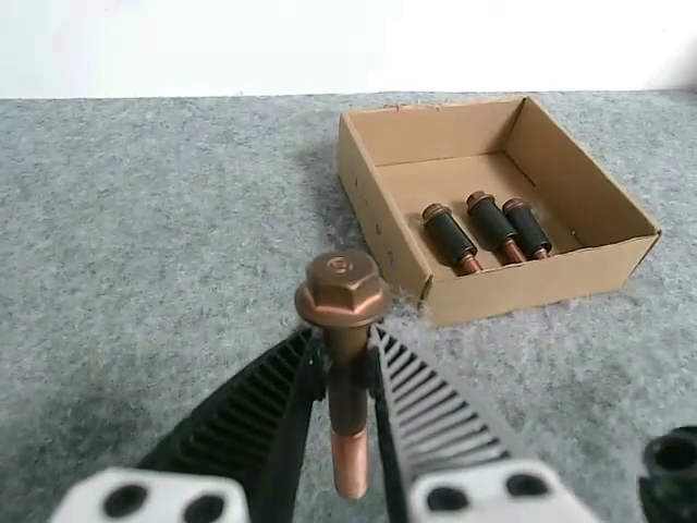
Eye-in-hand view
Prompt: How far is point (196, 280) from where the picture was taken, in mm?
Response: 293

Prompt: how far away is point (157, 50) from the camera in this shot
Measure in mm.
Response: 397

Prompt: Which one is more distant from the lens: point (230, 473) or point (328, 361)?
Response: point (328, 361)

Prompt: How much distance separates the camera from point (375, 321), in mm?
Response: 105

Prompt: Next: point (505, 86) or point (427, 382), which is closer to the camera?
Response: point (427, 382)

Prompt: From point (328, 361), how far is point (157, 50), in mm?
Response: 373

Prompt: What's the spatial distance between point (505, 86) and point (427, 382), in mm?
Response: 453

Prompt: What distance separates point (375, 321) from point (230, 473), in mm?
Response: 41

